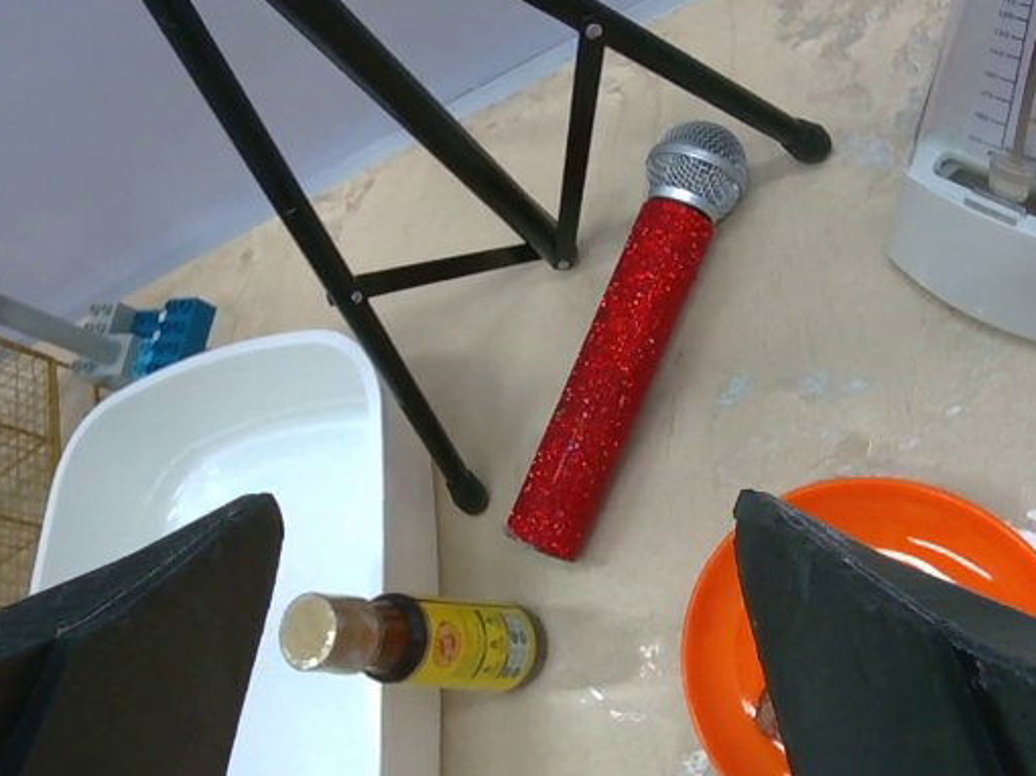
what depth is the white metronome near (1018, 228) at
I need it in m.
0.283 metres
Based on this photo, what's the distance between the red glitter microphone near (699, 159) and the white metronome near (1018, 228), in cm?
14.6 centimetres
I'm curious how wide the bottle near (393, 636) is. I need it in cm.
3.3 centimetres
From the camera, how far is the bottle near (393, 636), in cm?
30.6 centimetres
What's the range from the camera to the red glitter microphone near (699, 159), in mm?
383 millimetres
